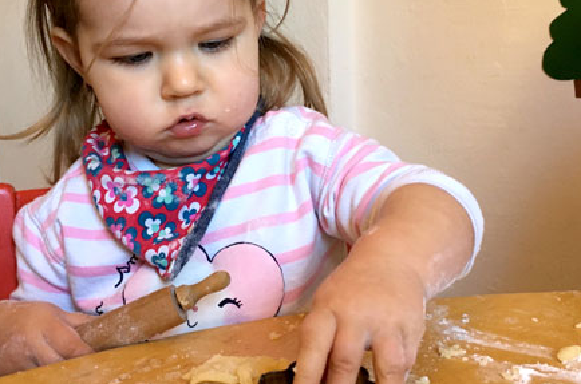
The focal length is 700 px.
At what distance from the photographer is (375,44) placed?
157 cm

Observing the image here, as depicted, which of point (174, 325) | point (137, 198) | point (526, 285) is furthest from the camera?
point (526, 285)

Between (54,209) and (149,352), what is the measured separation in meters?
0.40

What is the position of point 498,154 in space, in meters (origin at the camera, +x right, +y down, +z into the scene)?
(0.42, -0.08, 1.41)

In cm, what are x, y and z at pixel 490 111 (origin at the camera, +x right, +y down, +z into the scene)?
(40, -16, 141)

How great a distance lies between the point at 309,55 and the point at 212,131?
2.54 ft

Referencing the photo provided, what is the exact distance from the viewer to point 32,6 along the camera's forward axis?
105 centimetres

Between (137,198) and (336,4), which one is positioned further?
(336,4)

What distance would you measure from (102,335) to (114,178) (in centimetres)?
31

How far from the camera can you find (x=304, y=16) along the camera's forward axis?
1572mm

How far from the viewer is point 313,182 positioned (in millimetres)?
893

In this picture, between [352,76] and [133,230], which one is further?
[352,76]

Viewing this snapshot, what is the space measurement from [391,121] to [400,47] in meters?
0.16

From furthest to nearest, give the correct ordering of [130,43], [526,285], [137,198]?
[526,285] > [137,198] > [130,43]

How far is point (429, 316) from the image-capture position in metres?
0.67

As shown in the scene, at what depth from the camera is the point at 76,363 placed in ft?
1.95

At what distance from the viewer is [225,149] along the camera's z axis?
3.03ft

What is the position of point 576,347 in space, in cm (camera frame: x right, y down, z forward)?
(23, 13, 58)

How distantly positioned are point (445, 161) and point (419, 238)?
0.94 metres

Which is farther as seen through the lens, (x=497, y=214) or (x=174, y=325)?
(x=497, y=214)

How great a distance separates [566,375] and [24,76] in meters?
1.94

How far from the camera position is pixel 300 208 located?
90cm

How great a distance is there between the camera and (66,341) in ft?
2.28
